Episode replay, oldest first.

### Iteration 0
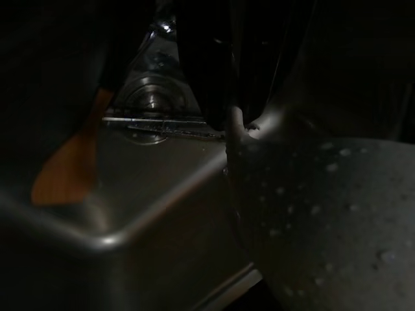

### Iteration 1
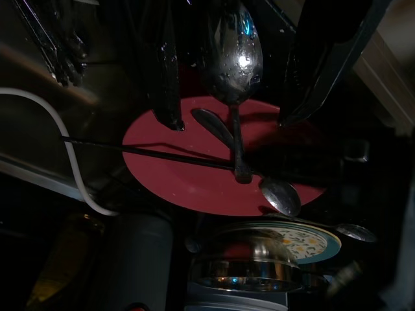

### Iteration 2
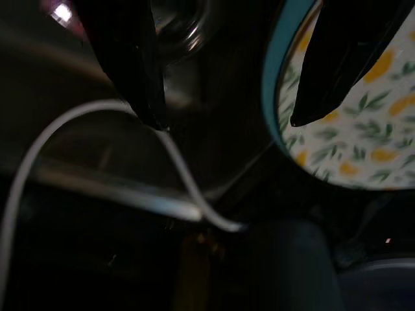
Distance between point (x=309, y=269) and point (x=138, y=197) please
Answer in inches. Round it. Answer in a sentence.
Point (x=309, y=269) and point (x=138, y=197) sit about 9 in from each other.

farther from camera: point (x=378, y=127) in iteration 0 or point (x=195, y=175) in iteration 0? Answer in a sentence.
Of point (x=378, y=127) in iteration 0 and point (x=195, y=175) in iteration 0, the more remote from the camera is point (x=195, y=175) in iteration 0.

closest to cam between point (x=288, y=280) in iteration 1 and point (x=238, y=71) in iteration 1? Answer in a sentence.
Point (x=288, y=280) in iteration 1 and point (x=238, y=71) in iteration 1 differ in depth, and the closer of them is point (x=238, y=71) in iteration 1.

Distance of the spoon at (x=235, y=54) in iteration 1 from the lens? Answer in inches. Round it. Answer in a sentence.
The depth of the spoon at (x=235, y=54) in iteration 1 is 5 in.

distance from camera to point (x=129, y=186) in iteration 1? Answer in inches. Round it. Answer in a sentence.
In camera coordinates, point (x=129, y=186) in iteration 1 has a depth of 15 in.

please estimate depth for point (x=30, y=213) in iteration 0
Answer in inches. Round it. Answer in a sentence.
Measured from the camera, point (x=30, y=213) in iteration 0 is 13 in away.

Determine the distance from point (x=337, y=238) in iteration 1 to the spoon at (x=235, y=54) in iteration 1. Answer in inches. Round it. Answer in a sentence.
Measured point to point, point (x=337, y=238) in iteration 1 and the spoon at (x=235, y=54) in iteration 1 are 14 in apart.

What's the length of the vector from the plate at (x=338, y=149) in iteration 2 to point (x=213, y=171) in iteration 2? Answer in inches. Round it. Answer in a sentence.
The plate at (x=338, y=149) in iteration 2 and point (x=213, y=171) in iteration 2 sit about 7 in from each other.

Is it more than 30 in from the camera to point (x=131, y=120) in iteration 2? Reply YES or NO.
NO.

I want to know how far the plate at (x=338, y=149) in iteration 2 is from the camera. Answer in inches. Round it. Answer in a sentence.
The depth of the plate at (x=338, y=149) in iteration 2 is 8 in.

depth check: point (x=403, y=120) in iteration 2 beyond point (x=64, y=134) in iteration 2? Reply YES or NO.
NO.

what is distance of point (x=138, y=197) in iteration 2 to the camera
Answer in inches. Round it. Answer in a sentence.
Along the camera's viewing axis, point (x=138, y=197) in iteration 2 is 14 in out.

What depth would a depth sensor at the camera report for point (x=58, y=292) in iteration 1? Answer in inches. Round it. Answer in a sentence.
Seen from the camera, point (x=58, y=292) in iteration 1 lies at a depth of 18 in.

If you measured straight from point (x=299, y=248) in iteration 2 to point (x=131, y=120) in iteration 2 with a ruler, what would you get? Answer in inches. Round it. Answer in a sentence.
distance from point (x=299, y=248) in iteration 2 to point (x=131, y=120) in iteration 2 is roughly 12 in

